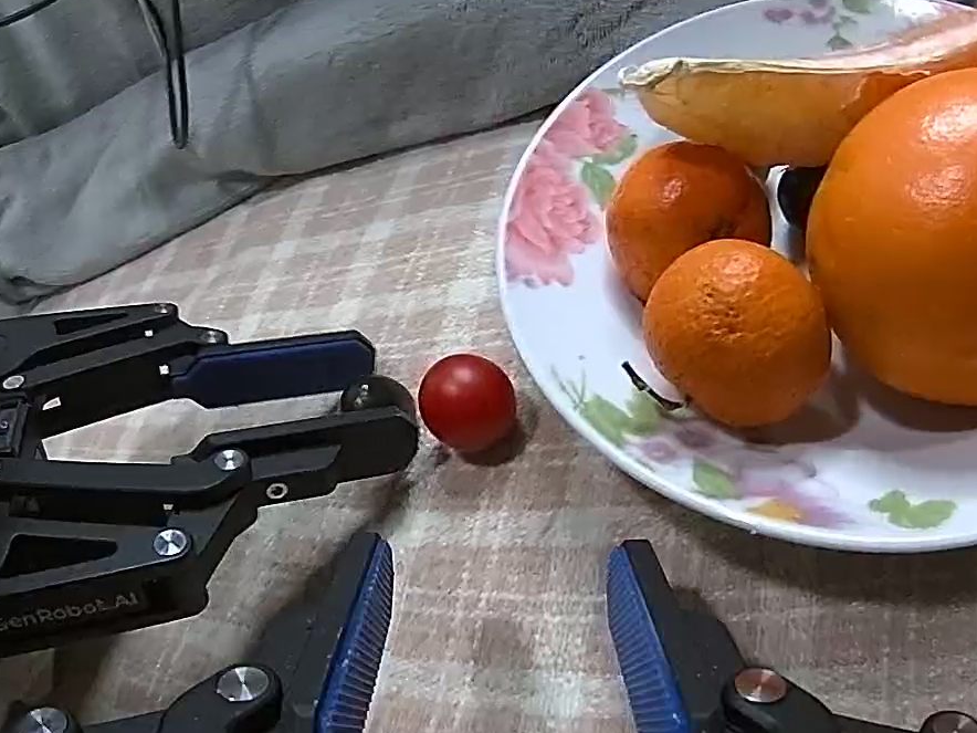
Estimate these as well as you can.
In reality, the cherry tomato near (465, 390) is 1 inch wide.
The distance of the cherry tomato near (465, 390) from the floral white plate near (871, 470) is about 4 inches.
